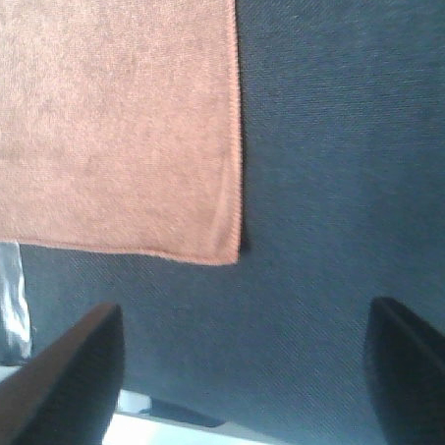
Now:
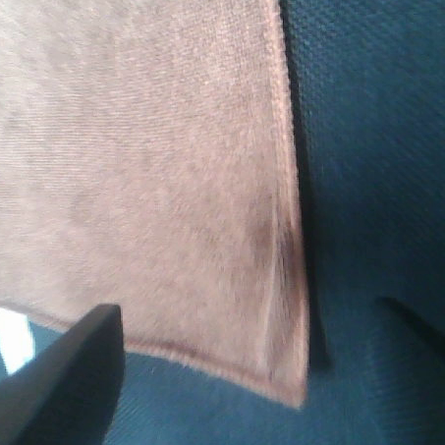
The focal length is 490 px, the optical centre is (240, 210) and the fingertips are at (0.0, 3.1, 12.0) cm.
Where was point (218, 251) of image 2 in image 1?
[188, 188]
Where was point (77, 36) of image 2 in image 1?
[108, 58]
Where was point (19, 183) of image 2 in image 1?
[44, 148]
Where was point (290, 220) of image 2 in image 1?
[234, 165]
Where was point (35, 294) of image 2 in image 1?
[43, 227]
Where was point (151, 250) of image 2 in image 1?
[142, 190]
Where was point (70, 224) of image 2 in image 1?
[82, 175]
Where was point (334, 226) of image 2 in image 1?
[259, 168]
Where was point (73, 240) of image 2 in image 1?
[83, 186]
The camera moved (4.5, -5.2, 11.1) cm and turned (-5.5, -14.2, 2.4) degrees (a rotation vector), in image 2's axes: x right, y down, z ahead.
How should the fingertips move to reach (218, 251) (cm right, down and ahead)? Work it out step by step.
Same point in image 1: (188, 188)
Lens distortion: small
Without the rotation = (188, 188) rotated by (5.5, 14.2, -2.4) degrees = (308, 140)
Parallax in y = 140 − 251 = -111 px
Pixels from centre = 140 − 210 = -70 px
Depth = (focal length × move down − pixels from centre × move ahead) / parallax = (490 × (-5.2) − (-70) × 11.1) / (-111) = (-2548 − (-777)) / (-111) = -1771 / (-111) = 16.0 cm
Right of the camera = (x − centre x) × depth / focal length = (218 − 240) × 16.0 / 490 = -0.7 cm
Down from the camera = (y − centre y) × depth / focal length = (251 − 210) × 16.0 / 490 = 1.3 cm
Offset = (right, down, depth) − fingertips = (-0.7, 1.3, 16.0) − (0.0, 3.1, 12.0) = (-0.7, -1.8, 4.0) cm
Between the fingers? no
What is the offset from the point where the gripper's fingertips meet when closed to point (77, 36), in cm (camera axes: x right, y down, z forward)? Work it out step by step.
Same point in image 1: (108, 58)
Lens distortion: small
Without the rotation = (108, 58) rotated by (5.5, 14.2, -2.4) degrees = (223, 14)
Parallax in x = 223 − 77 = 146 px
Pixels from centre = 223 − 240 = -17 px
Depth = (focal length × move right − pixels from centre × move ahead) / parallax = (490 × 4.5 − (-17) × 11.1) / 146 = (2205 − (-188.7)) / 146 = 2393.7 / 146 = 16.4 cm
Right of the camera = (x − centre x) × depth / focal length = (77 − 240) × 16.4 / 490 = -5.5 cm
Down from the camera = (y − centre y) × depth / focal length = (36 − 210) × 16.4 / 490 = -5.8 cm
Offset = (right, down, depth) − fingertips = (-5.5, -5.8, 16.4) − (0.0, 3.1, 12.0) = (-5.5, -8.9, 4.4) cm
Between the fingers? no
